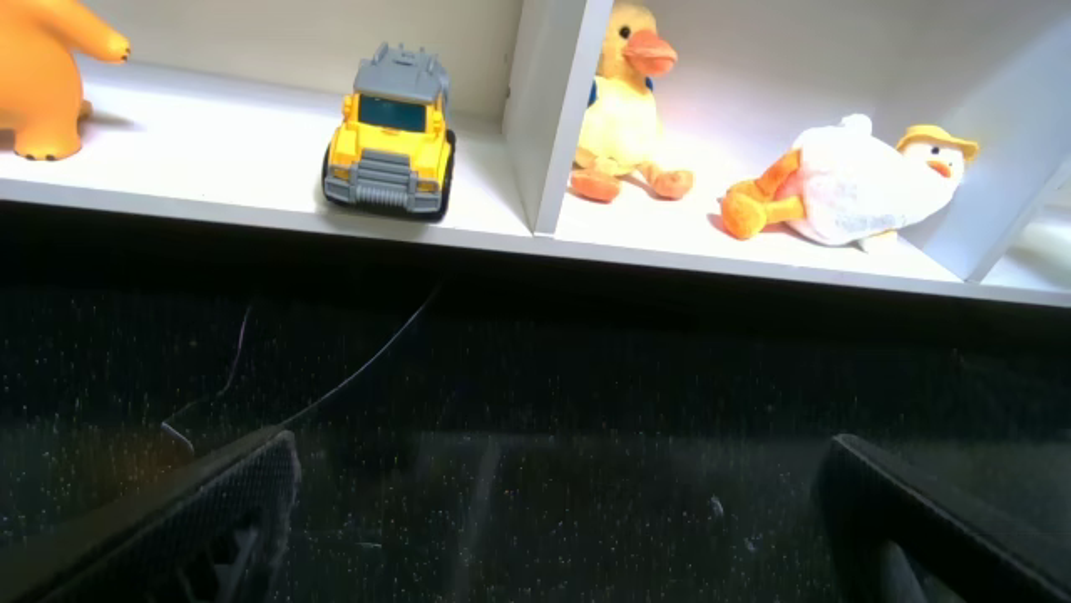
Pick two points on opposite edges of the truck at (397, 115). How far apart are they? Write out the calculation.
Actual size ≈ 8.4 cm
Endpoints: (380, 211), (410, 51)
Size in the image = √((410 - 380)² + (211 - 51)²) = 163 px
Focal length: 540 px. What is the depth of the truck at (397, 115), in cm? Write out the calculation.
Depth = focal length × actual size / size in the image = 540 × 8.4 / 163 = 27.8 cm
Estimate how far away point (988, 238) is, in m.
0.359
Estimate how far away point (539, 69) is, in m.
0.318
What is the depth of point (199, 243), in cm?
37.3
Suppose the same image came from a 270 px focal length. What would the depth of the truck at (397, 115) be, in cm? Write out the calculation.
Depth = focal length × actual size / size in the image = 270 × 8.4 / 163 = 13.9 cm
